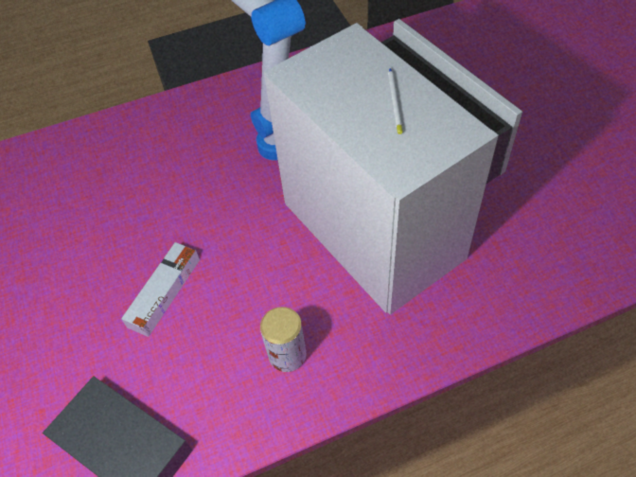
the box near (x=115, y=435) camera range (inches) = 40
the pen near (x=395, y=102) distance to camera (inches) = 39
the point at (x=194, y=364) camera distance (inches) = 45
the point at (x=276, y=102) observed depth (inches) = 42
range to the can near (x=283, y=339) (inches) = 40
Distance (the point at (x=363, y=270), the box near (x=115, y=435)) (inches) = 19
